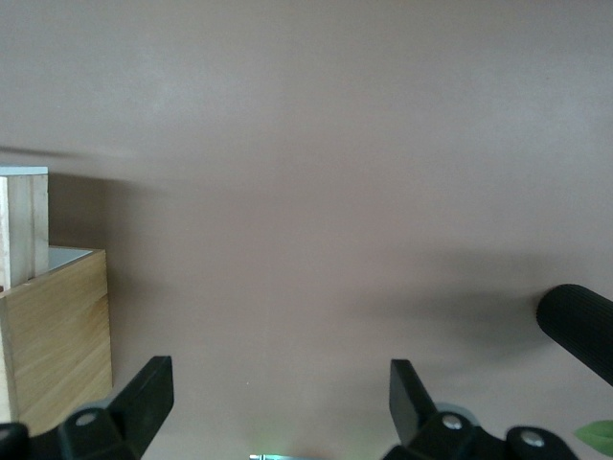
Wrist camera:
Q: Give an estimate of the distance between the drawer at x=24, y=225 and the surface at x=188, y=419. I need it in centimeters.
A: 42.7 cm
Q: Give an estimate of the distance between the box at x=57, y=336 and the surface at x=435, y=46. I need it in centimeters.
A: 65.3 cm
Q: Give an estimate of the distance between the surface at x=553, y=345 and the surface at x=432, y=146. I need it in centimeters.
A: 39.3 cm
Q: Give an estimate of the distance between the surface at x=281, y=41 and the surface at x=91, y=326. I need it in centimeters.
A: 51.0 cm
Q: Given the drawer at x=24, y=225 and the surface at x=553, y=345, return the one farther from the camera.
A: the surface at x=553, y=345
